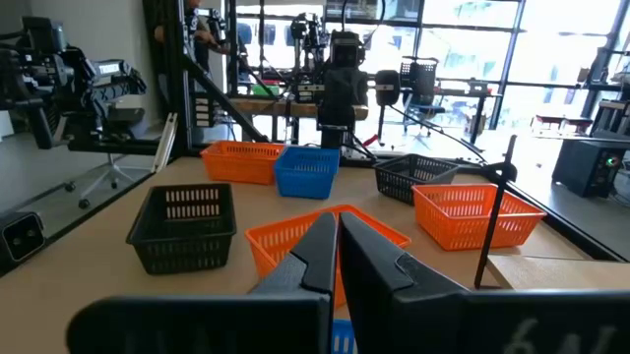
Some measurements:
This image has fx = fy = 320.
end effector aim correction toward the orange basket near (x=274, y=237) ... Left by 5.9cm and down by 15.0cm.
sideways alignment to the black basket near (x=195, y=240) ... Left by 14.6cm.
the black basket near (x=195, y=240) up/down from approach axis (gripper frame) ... Down by 14.0cm.
